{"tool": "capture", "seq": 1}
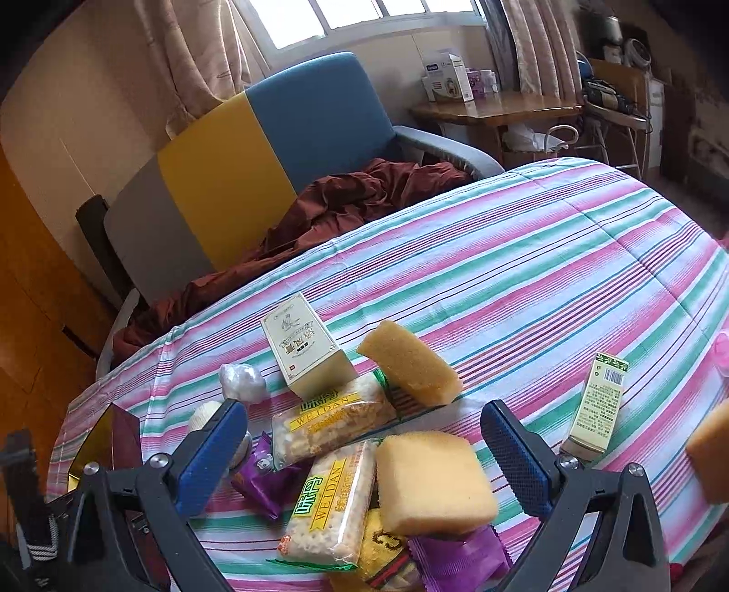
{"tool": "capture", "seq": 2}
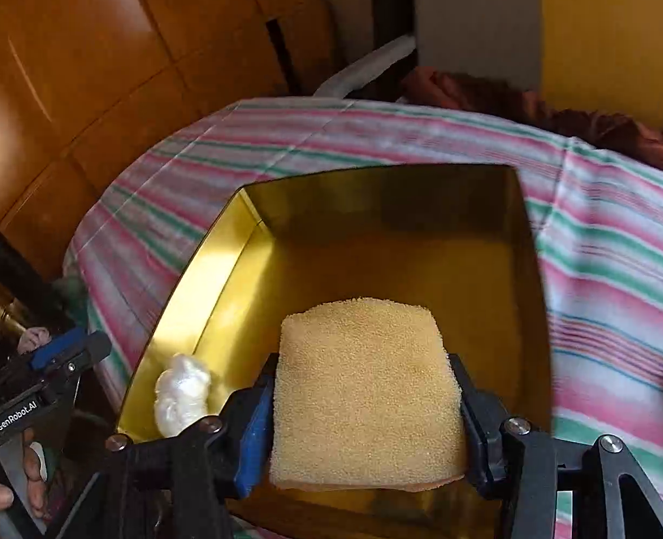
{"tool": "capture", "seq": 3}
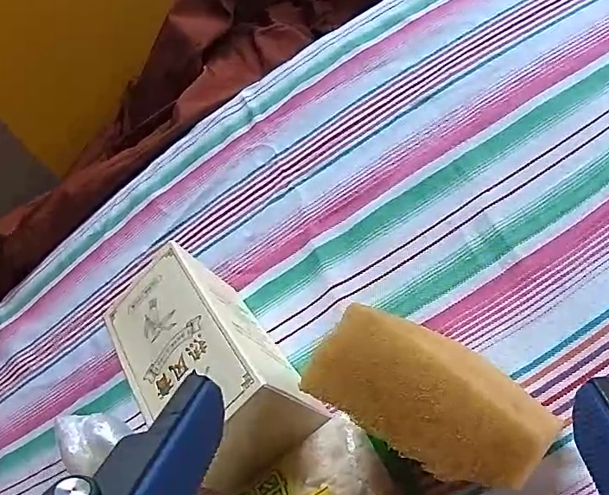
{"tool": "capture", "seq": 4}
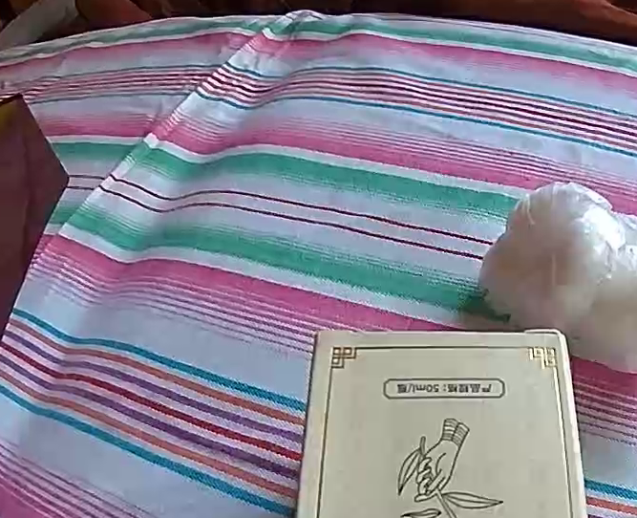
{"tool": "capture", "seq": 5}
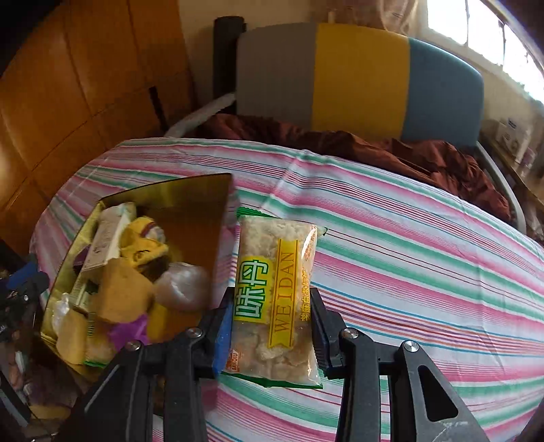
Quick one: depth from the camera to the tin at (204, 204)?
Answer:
I'd estimate 0.306 m.
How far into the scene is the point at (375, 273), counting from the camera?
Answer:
I'd say 0.218 m.
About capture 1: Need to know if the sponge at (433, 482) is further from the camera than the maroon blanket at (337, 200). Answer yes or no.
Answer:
No
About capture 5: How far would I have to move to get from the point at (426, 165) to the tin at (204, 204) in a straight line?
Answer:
The distance is about 0.498 m.
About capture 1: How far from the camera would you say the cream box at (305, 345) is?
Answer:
Somewhere near 0.228 m.
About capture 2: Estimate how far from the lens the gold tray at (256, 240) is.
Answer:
0.351 m.
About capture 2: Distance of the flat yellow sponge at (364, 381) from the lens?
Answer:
0.093 m or so.
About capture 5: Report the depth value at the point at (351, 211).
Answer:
The depth is 0.277 m.
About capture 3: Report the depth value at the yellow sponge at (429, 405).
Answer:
About 0.132 m from the camera.
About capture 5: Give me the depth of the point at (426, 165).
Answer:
Maybe 0.377 m.
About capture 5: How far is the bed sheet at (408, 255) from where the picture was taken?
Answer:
Depth: 0.228 m.
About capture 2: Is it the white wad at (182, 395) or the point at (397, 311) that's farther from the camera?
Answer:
It would be the white wad at (182, 395).
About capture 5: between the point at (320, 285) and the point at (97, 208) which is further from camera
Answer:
The point at (97, 208) is the more distant one.
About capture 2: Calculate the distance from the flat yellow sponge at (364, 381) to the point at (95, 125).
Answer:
Straight line: 0.939 m.
